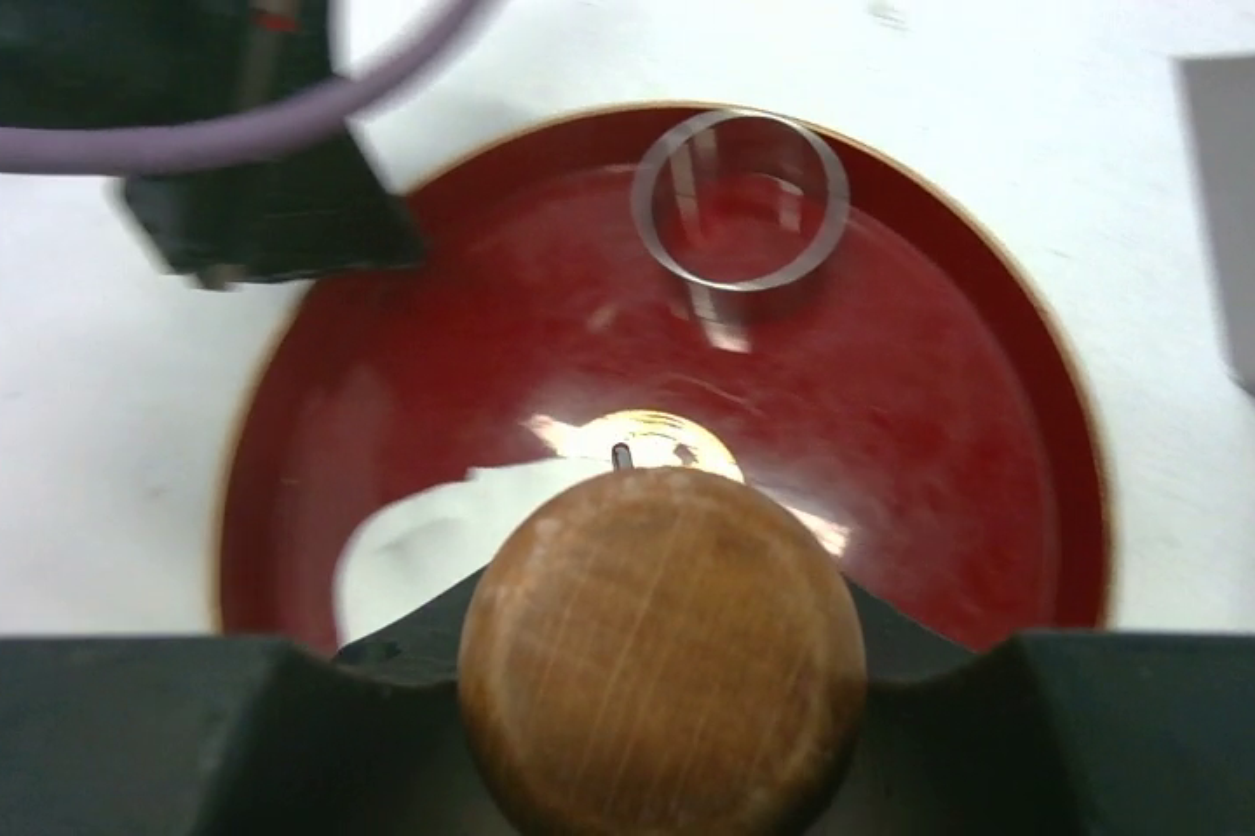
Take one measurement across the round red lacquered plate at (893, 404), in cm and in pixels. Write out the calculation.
Physical size ≈ 28.5 cm
Edge pixels: (262, 380), (1073, 375)
Size in pixels = √((1073 - 262)² + (380 - 375)²) = 811 px
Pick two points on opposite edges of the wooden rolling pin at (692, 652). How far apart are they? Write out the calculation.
Physical size ≈ 3.7 cm
Edge pixels: (461, 652), (863, 652)
Size in pixels = 863 - 461 = 402 px
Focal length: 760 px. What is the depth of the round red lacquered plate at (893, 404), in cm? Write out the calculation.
Distance from the camera = focal length × physical size / size in pixels = 760 × 28.5 / 811 = 26.7 cm
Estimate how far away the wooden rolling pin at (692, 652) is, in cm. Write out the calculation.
Distance from the camera = focal length × physical size / size in pixels = 760 × 3.7 / 402 = 7.0 cm
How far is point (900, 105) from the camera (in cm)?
30.3
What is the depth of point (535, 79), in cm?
32.3
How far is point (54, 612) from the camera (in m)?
0.288
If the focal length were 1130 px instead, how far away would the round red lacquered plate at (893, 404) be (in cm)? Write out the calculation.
Distance from the camera = focal length × physical size / size in pixels = 1130 × 28.5 / 811 = 39.7 cm
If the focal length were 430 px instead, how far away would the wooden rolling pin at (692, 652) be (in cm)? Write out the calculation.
Distance from the camera = focal length × physical size / size in pixels = 430 × 3.7 / 402 = 4.0 cm
